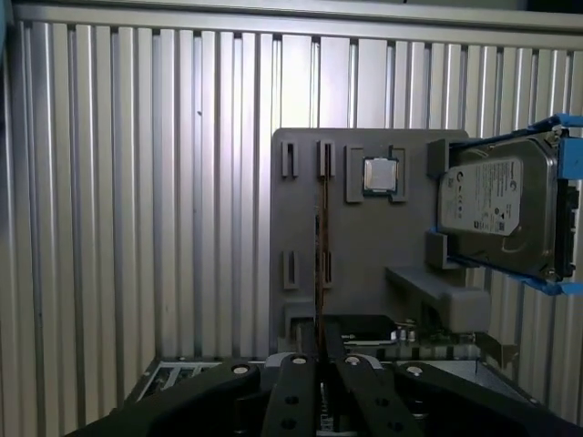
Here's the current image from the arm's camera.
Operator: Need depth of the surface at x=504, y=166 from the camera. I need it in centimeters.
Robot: 27.1 centimeters.
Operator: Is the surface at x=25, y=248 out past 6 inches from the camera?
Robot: Yes.
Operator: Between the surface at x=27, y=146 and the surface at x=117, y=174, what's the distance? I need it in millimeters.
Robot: 88 millimeters.
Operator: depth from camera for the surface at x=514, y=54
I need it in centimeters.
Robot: 37.9 centimeters.
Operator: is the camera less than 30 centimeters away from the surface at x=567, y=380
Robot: No.
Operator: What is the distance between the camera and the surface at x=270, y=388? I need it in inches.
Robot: 4.1 inches.
